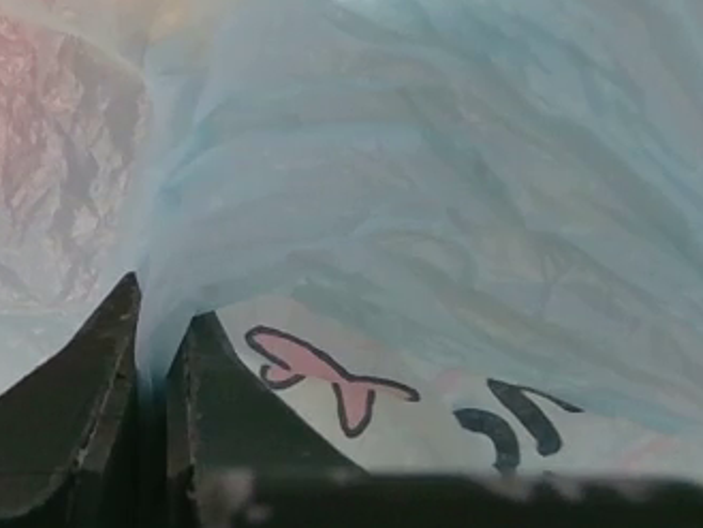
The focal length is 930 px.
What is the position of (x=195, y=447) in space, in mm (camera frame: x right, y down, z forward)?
(-14, 16, 82)

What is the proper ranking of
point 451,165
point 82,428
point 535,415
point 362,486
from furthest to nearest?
1. point 535,415
2. point 451,165
3. point 82,428
4. point 362,486

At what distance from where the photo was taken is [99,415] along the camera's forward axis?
0.289 feet

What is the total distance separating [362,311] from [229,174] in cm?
4.7

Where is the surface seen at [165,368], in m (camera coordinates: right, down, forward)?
(-0.025, 0.014, 0.121)

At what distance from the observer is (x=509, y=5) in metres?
0.213

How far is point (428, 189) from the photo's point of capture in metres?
0.222

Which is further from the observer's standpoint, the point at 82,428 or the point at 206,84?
the point at 206,84

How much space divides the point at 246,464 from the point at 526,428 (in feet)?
0.586

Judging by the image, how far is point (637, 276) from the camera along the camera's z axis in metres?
0.226

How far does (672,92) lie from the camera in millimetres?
217

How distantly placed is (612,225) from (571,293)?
0.061 ft

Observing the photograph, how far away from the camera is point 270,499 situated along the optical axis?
0.033 metres

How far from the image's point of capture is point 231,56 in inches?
8.99

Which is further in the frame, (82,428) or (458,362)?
(458,362)

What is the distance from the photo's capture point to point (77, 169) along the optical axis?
247 mm

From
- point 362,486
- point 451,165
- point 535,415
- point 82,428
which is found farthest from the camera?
point 535,415

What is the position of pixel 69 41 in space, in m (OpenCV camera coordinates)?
(-0.076, -0.060, 0.237)

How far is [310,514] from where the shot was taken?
33 millimetres

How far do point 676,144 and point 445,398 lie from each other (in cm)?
8.2

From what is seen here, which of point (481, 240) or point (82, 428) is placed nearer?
point (82, 428)

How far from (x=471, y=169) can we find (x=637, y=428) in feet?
0.252

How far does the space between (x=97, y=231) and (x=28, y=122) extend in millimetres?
36
